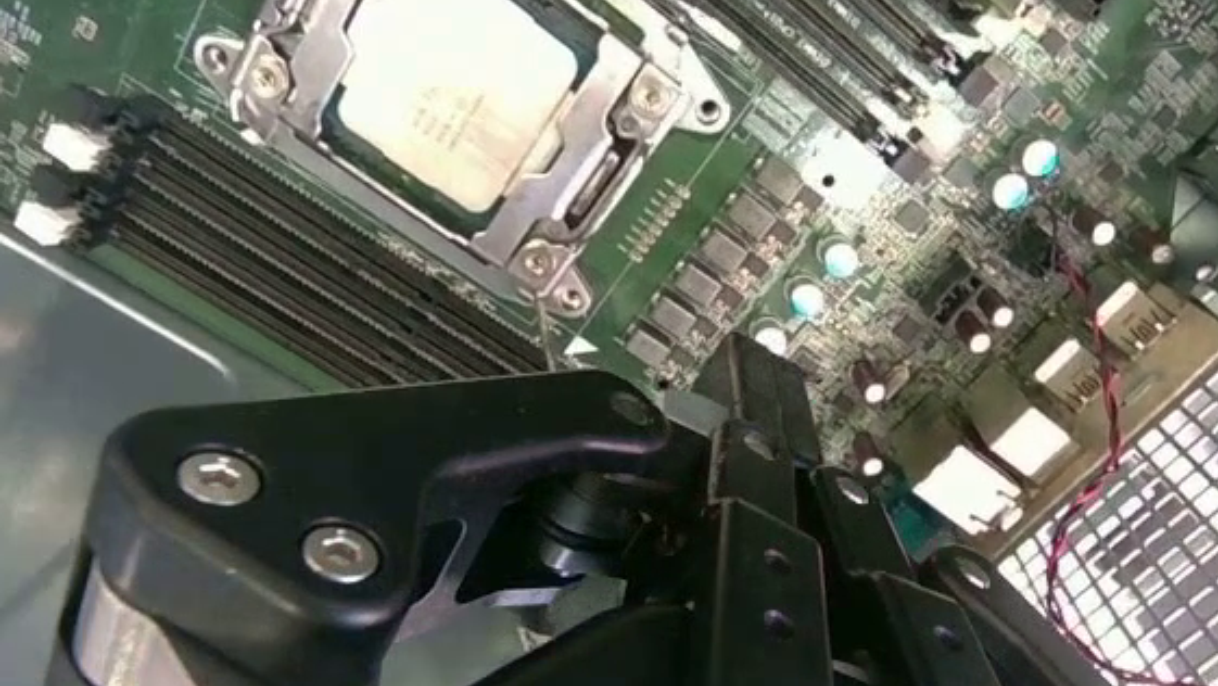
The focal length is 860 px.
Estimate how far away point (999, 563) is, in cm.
21.2
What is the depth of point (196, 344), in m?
0.22
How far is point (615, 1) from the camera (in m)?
0.18
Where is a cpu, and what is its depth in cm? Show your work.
Location: (461, 72)
Opposite edges: (388, 161), (510, 0)
Size in pixels = √((510 − 388)² + (161 − 0)²) = 202 px
Physical size ≈ 4.5 cm
Distance = focal length × physical size ÷ size in pixels = 860 × 4.5 ÷ 202 = 19.2 cm
